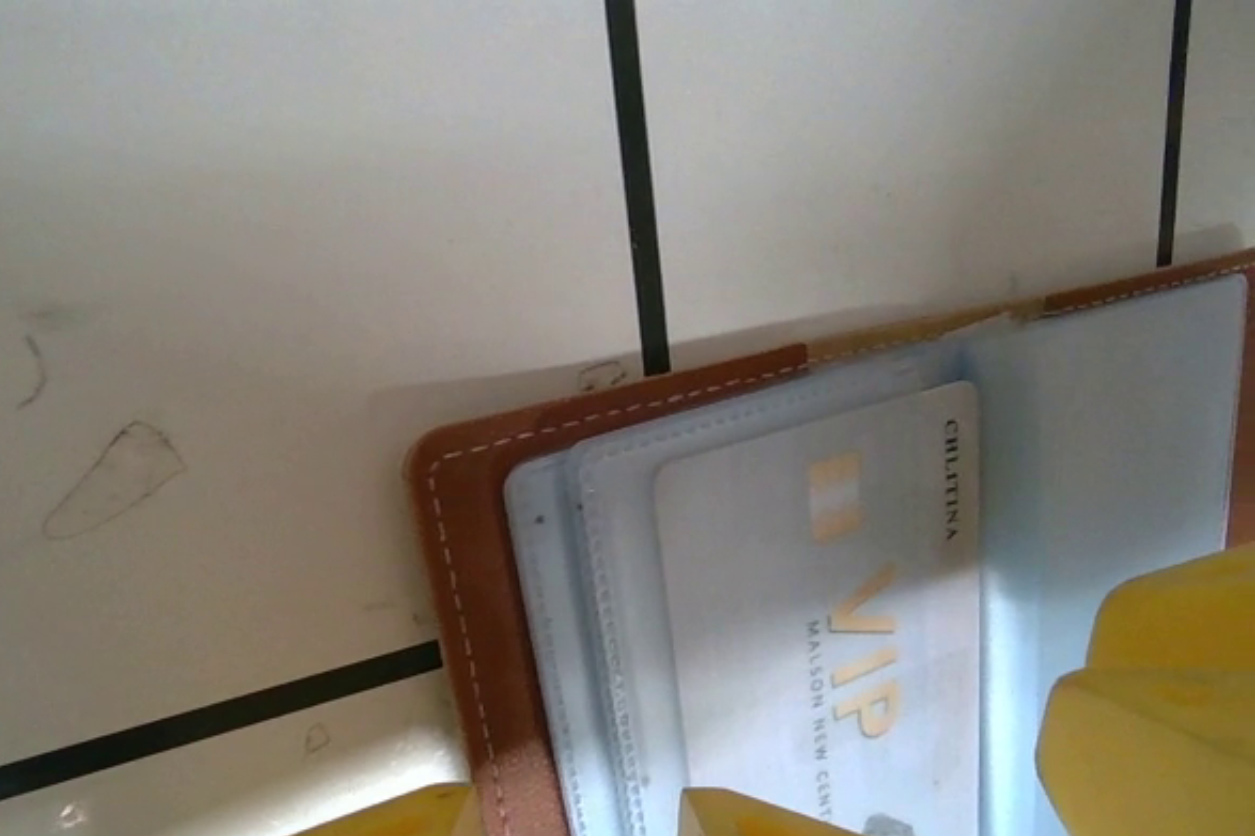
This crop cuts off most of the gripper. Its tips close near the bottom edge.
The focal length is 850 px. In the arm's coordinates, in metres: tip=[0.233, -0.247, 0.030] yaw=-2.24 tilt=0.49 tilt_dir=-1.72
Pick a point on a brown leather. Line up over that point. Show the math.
Brown leather: pixel (458, 469)
Going straight down, the gripper lands at: (533, 770)
Offset right in the picture ~ -0.008 m
Offset up in the picture ~ 0.039 m
Picture right, in the arm's axes = (cos(yaw), sin(yaw)) = (cos(-2.24), sin(-2.24)) = (-0.620, -0.784)
Picture up, in the arm's axes = (-sin(yaw), cos(yaw)) = (0.784, -0.620)
Move = offset right * picture right + offset up * picture up = -0.008 * (-0.620, -0.784) + 0.039 * (0.784, -0.620) = (0.036, -0.018) m
Target = tip + move = (0.233, -0.247) + (0.036, -0.018) = (0.269, -0.265) m
Distance to move = sqrt(0.036**2 + (-0.018)**2) = 0.040 m
Lined up before the move (within 0.02 m)? 0.040 >= 0.02, so no
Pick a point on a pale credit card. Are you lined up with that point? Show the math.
Pale credit card: pixel (819, 544)
Going straight down, the gripper lands at: (533, 770)
Offset right in the picture ~ 0.039 m
Offset up in the picture ~ 0.026 m
Picture right, in the arm's axes = (cos(yaw), sin(yaw)) = (cos(-2.24), sin(-2.24)) = (-0.620, -0.784)
Picture up, in the arm's axes = (-sin(yaw), cos(yaw)) = (0.784, -0.620)
Move = offset right * picture right + offset up * picture up = 0.039 * (-0.620, -0.784) + 0.026 * (0.784, -0.620) = (-0.004, -0.047) m
Target = tip + move = (0.233, -0.247) + (-0.004, -0.047) = (0.229, -0.294) m
Distance to move = sqrt((-0.004)**2 + (-0.047)**2) = 0.047 m
Lined up (within 0.02 m)? 0.047 >= 0.02, so no
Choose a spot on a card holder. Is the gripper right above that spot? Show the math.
Card holder: pixel (1161, 351)
Going straight down, the gripper lands at: (533, 770)
Offset right in the picture ~ 0.106 m
Offset up in the picture ~ 0.051 m
Picture right, in the arm's axes = (cos(yaw), sin(yaw)) = (cos(-2.24), sin(-2.24)) = (-0.620, -0.784)
Picture up, in the arm's axes = (-sin(yaw), cos(yaw)) = (0.784, -0.620)
Move = offset right * picture right + offset up * picture up = 0.106 * (-0.620, -0.784) + 0.051 * (0.784, -0.620) = (-0.026, -0.115) m
Target = tip + move = (0.233, -0.247) + (-0.026, -0.115) = (0.207, -0.362) m
Distance to move = sqrt((-0.026)**2 + (-0.115)**2) = 0.118 m
Lined up (within 0.02 m)? 0.118 >= 0.02, so no
